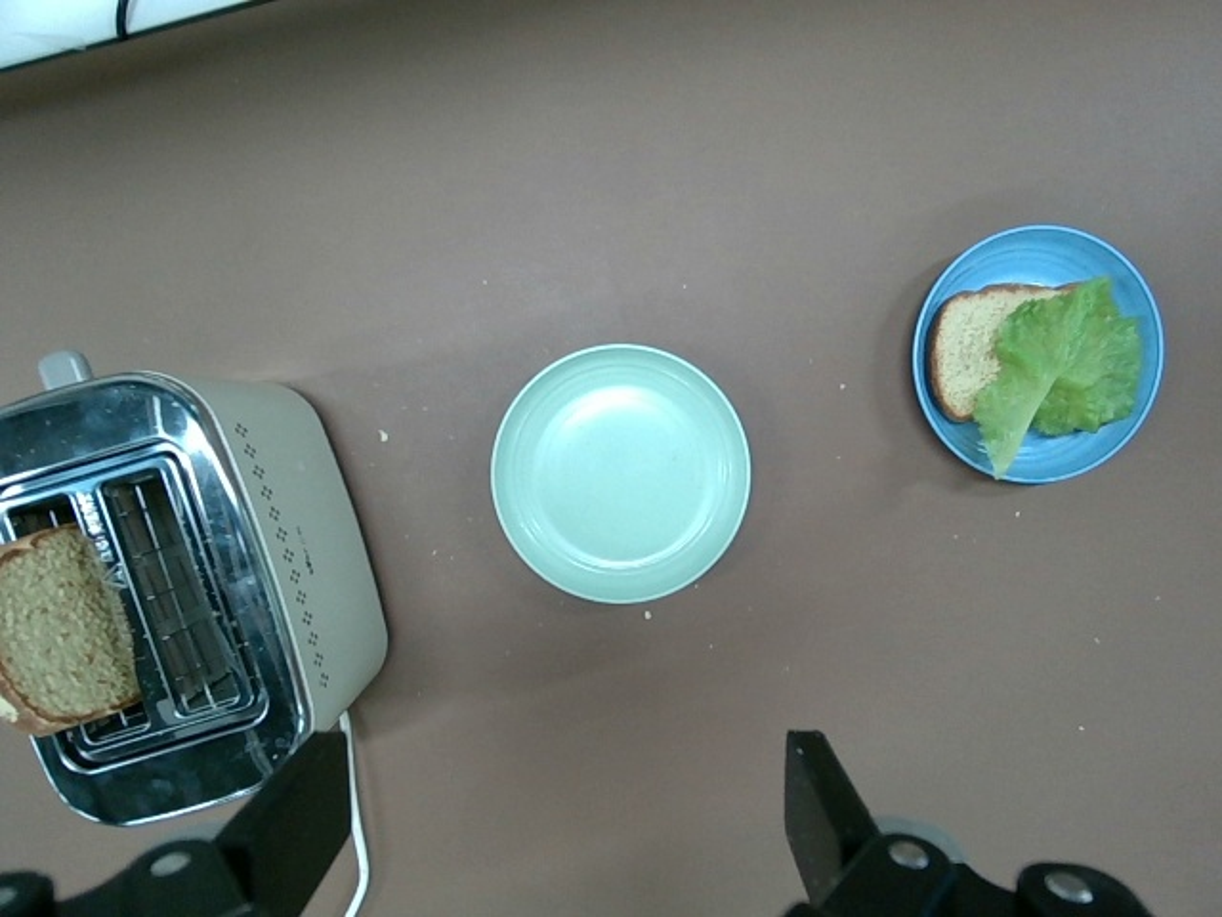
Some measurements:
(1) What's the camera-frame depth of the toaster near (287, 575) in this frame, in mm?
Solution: about 433 mm
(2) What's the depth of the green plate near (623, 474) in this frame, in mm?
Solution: about 585 mm
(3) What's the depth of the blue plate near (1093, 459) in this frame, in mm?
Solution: about 581 mm
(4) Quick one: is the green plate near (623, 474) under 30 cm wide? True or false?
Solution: true
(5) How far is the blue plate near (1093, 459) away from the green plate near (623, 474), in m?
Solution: about 0.372 m
